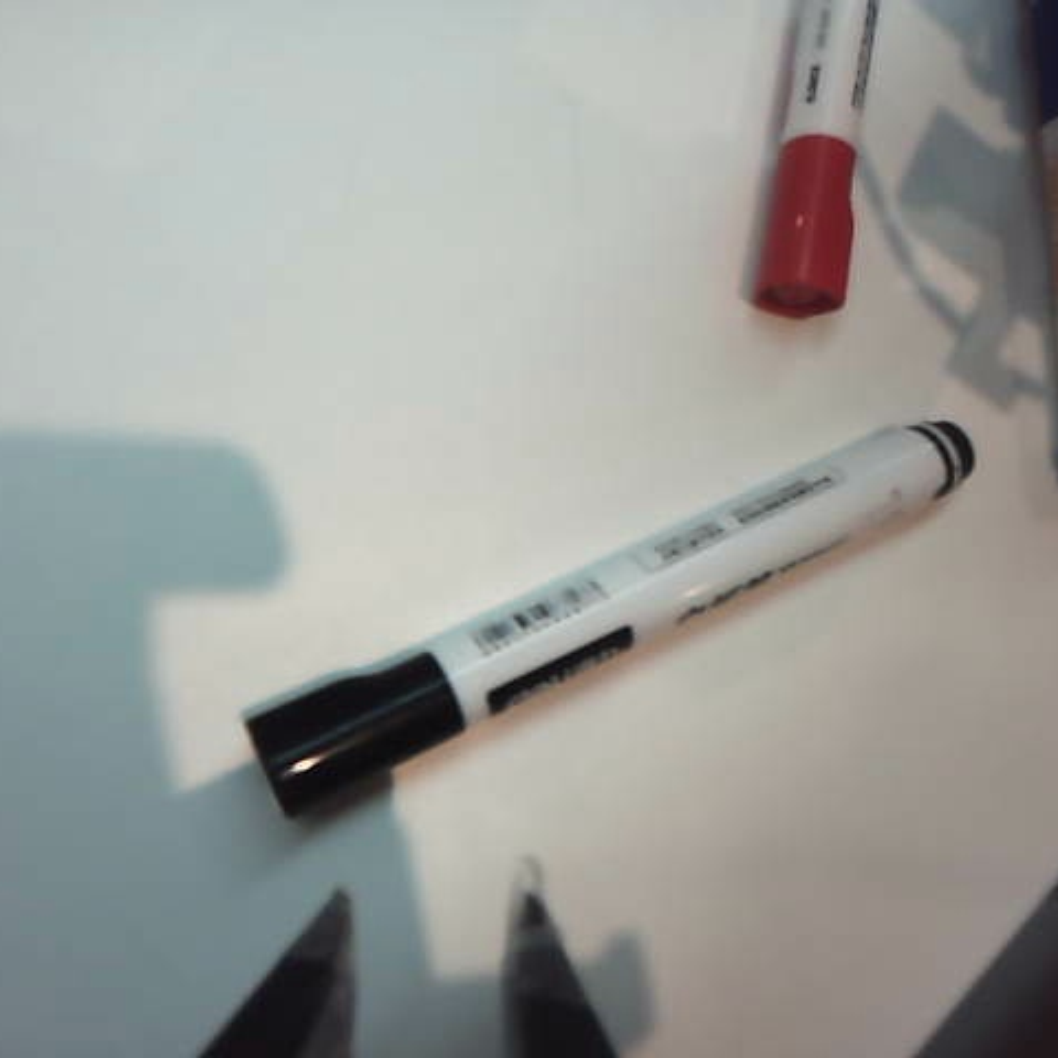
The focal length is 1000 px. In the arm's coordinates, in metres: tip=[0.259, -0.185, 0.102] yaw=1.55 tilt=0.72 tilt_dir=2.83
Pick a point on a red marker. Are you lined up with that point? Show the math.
Red marker: at (805, 265)
Where the gripper would land if lowered vertically: (363, 835)
Offset right in the image ≈ 0.075 m
Offset up in the image ≈ 0.105 m
Image right, in the arm's axes = (cos(yaw), sin(yaw)) = (cos(1.55), sin(1.55)) = (0.021, 1.000)
Image up, in the arm's axes = (-sin(yaw), cos(yaw)) = (-1.000, 0.021)
Move = offset right * image right + offset up * image up = 0.075 * (0.021, 1.000) + 0.105 * (-1.000, 0.021) = (-0.103, 0.077) m
Goal = tip + move = (0.259, -0.185) + (-0.103, 0.077) = (0.156, -0.108) m
Distance to move = sqrt((-0.103)^2 + 0.077^2) = 0.129 m
Lined up (within 0.02 m)? 0.129 >= 0.02, so no
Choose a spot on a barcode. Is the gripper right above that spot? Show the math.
Barcode: at (569, 600)
Where the gripper would land if lowered vertically: (363, 835)
Offset right in the image ≈ 0.031 m
Offset up in the image ≈ 0.040 m
Image right, in the arm's axes = (cos(yaw), sin(yaw)) = (cos(1.55), sin(1.55)) = (0.021, 1.000)
Image up, in the arm's axes = (-sin(yaw), cos(yaw)) = (-1.000, 0.021)
Move = offset right * image right + offset up * image up = 0.031 * (0.021, 1.000) + 0.040 * (-1.000, 0.021) = (-0.039, 0.032) m
Goal = tip + move = (0.259, -0.185) + (-0.039, 0.032) = (0.220, -0.153) m
Distance to move = sqrt((-0.039)^2 + 0.032^2) = 0.050 m
Lined up (within 0.02 m)? 0.050 >= 0.02, so no
